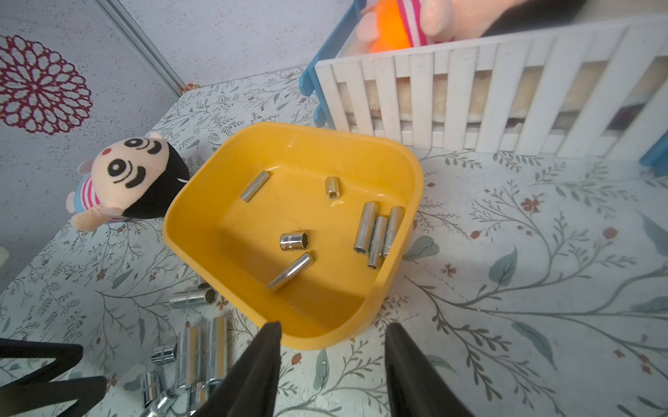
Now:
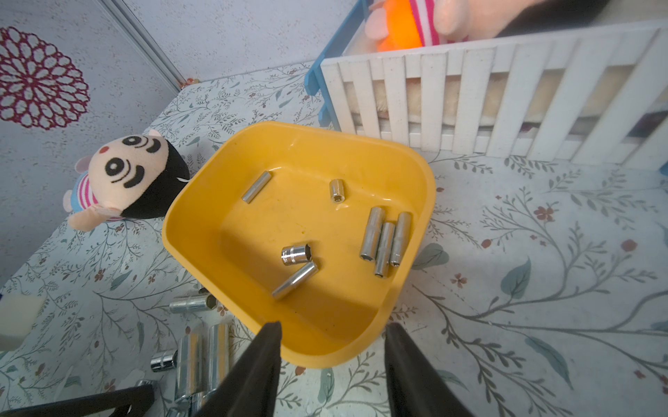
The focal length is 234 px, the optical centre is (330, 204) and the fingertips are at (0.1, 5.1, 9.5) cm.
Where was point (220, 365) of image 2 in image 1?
[218, 356]
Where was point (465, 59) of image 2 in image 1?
[450, 58]
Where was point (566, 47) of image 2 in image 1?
[544, 45]
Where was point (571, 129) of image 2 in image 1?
[554, 123]
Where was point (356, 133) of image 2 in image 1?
[351, 131]
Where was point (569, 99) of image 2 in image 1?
[550, 95]
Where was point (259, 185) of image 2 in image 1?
[257, 184]
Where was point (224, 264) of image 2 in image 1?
[223, 260]
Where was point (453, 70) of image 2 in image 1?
[440, 69]
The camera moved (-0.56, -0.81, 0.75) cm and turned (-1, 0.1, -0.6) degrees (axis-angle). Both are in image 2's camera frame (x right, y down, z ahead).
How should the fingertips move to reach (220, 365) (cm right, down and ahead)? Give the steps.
Same point in image 1: (218, 356)
Lens distortion: small, but non-square pixels can throw off triangulation
Depth ≈ 20.7 cm
Right of the camera ≈ -9.8 cm
Down from the camera ≈ 13.3 cm
From the fingertips = (right, down, depth) - fingertips = (-9.8, 13.3, 20.7) - (0.1, 5.1, 9.5) = (-9.9, 8.2, 11.2) cm
Between the fingers? no
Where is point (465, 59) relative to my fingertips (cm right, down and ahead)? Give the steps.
Same point in image 1: (450, 58)
Lens distortion: small
Corrected for the turn = (450, 58) rotated by (1, -0.1, 0.6) degrees = (452, 54)
Disparity in x = 452 - 465 = -13 px
Pixels from centre = 452 - 330 = 122 px
Depth = (focal length · move right - pixels from centre · move ahead) / disparity = (234 · (-0.56) - 122 · 0.75) / (-13) = (-131.04 - 91.5) / (-13) = -222.54 / (-13) = 17.1 cm
Right of the camera ≈ 9.9 cm
Down from the camera ≈ -9.9 cm
From the fingertips = (right, down, depth) - fingertips = (9.9, -9.9, 17.1) - (0.1, 5.1, 9.5) = (9.8, -15.0, 7.6) cm
Between the fingers? no
